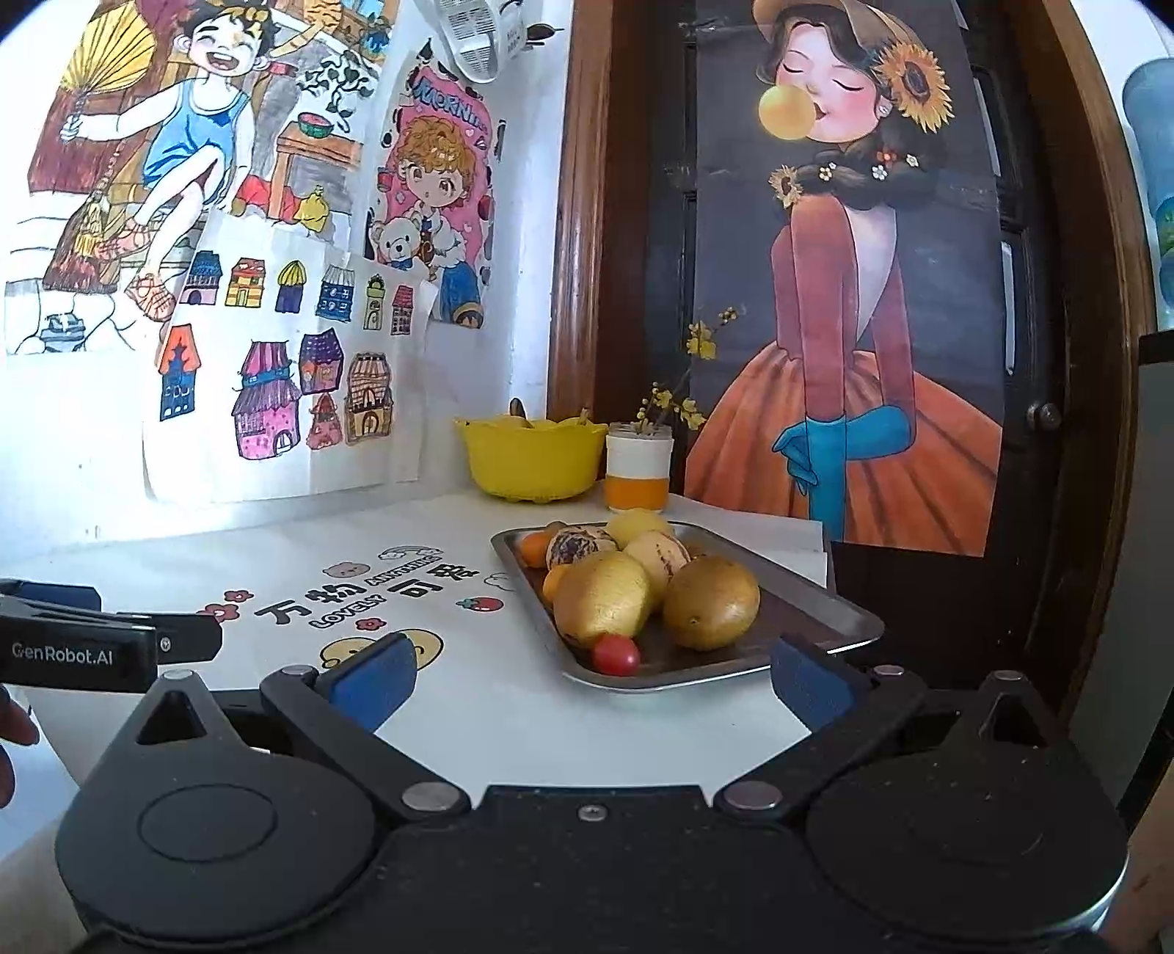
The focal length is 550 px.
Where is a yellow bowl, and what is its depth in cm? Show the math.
Position in the image: (544, 461)
Edge pixels: (468, 456), (599, 462)
Apparent span = √((599 − 468)² + (462 − 456)²) = 131 px
Physical span ≈ 16.5 cm
Distance = focal length × physical span / apparent span = 550 × 16.5 / 131 = 69.3 cm
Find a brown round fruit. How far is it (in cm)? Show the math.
Position in the image: (711, 601)
Edge pixels: (665, 594), (757, 613)
Apparent span = √((757 − 665)² + (613 − 594)²) = 94 px
Physical span ≈ 5.1 cm
Distance = focal length × physical span / apparent span = 550 × 5.1 / 94 = 29.8 cm
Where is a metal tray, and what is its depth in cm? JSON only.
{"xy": [800, 607], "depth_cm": 35.1}
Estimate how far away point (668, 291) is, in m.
0.95
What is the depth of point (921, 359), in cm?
80.7
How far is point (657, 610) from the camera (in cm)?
34.0
